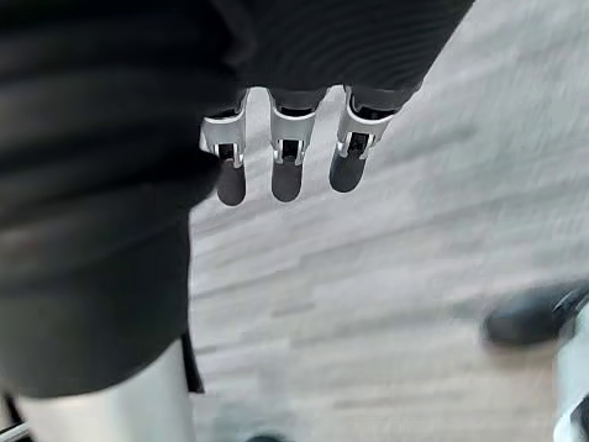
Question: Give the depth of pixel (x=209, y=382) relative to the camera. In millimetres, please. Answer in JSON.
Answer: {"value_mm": 804}

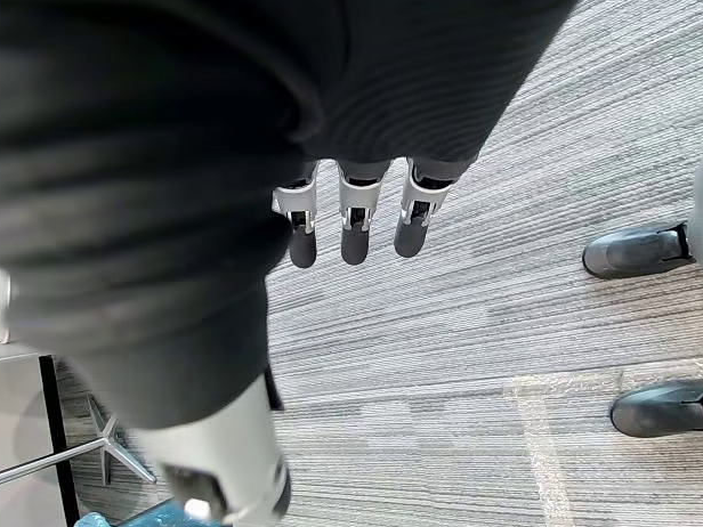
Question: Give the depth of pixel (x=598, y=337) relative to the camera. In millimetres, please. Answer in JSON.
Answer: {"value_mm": 487}

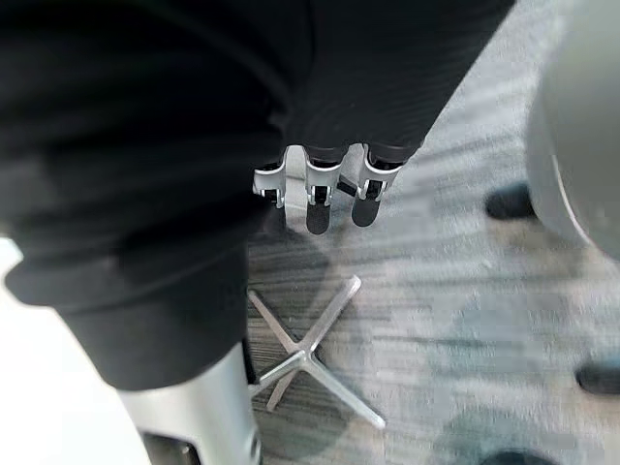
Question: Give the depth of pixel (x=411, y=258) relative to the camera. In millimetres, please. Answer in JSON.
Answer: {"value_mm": 597}

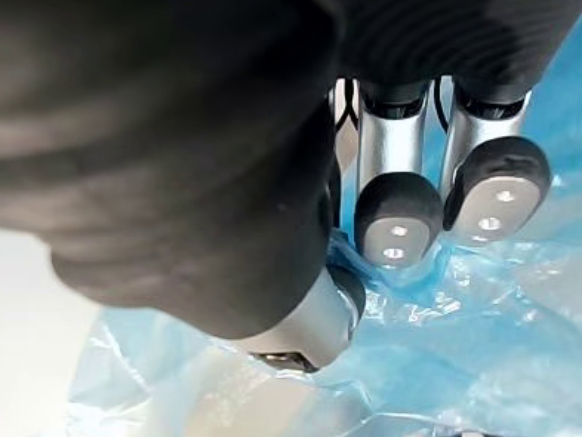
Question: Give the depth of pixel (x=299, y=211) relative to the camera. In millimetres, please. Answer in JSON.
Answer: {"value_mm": 64}

